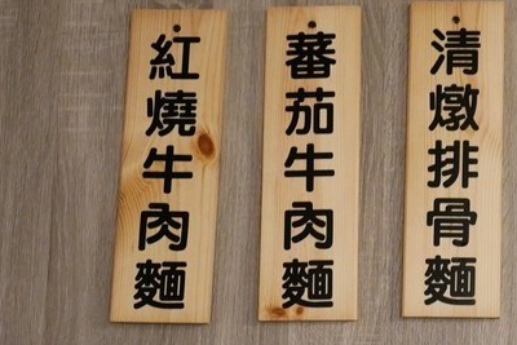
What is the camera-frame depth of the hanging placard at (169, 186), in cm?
169.9
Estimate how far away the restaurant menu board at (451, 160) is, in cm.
168.5
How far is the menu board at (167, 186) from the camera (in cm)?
169.9
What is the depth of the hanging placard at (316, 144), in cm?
169.2
